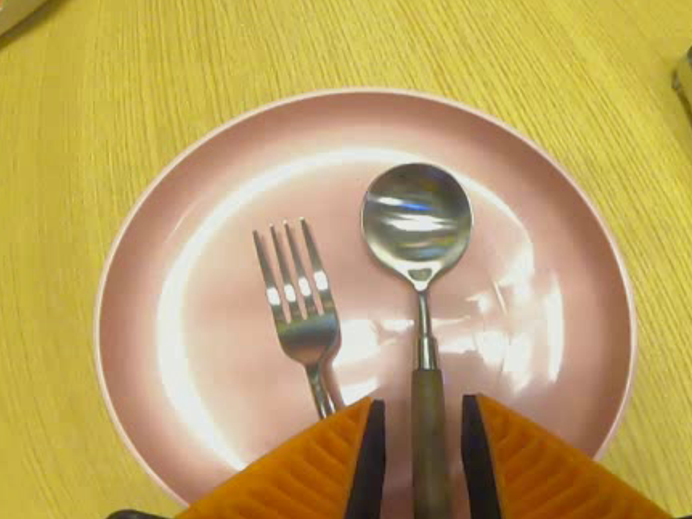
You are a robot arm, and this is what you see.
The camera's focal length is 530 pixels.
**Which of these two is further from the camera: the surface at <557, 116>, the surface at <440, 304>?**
The surface at <557, 116>

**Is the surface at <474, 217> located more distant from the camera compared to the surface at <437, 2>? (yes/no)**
No

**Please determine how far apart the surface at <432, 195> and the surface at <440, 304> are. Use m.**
0.048 m

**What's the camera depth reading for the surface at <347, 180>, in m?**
0.212 m

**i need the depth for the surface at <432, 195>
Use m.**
0.197 m

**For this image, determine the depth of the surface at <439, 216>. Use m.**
0.195 m

